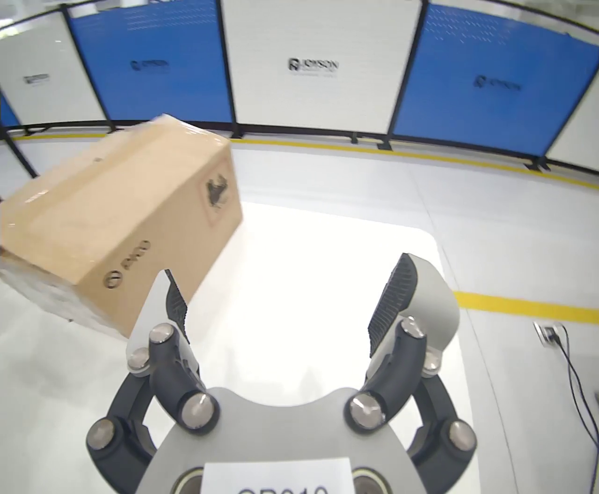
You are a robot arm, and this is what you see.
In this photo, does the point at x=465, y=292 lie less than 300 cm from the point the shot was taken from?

Yes.

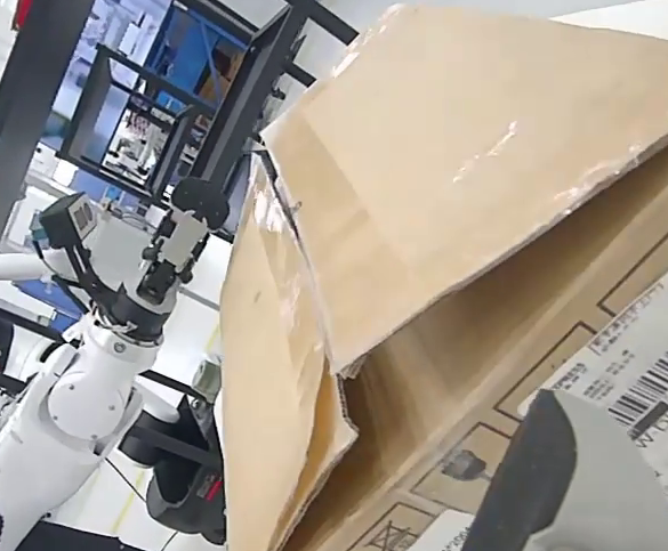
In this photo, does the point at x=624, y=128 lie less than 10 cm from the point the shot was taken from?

No.

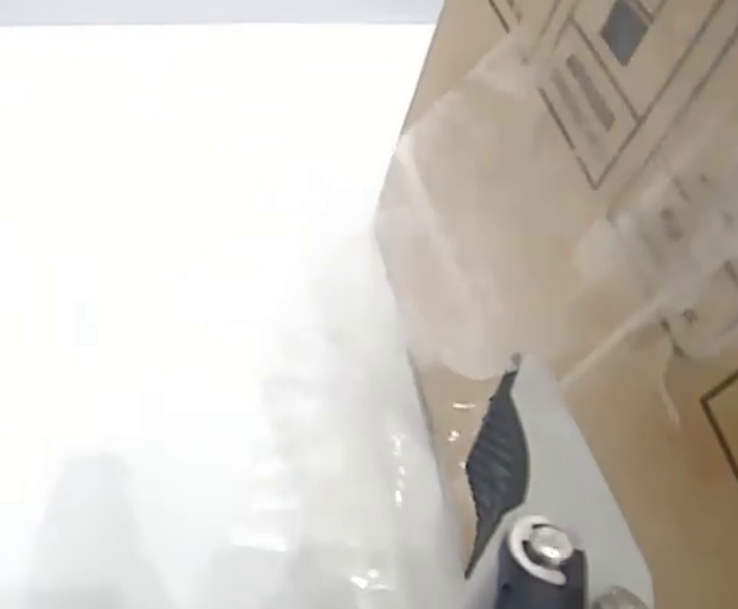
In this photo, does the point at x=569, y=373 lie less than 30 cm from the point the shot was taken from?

Yes.

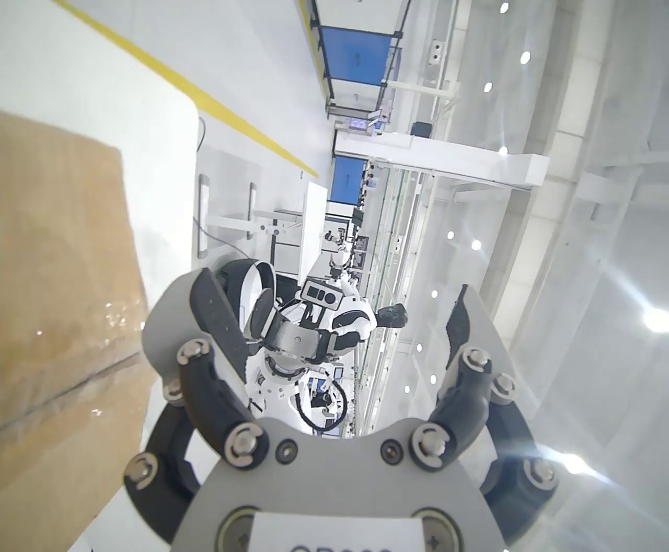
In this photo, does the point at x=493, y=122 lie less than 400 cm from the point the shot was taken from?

No.

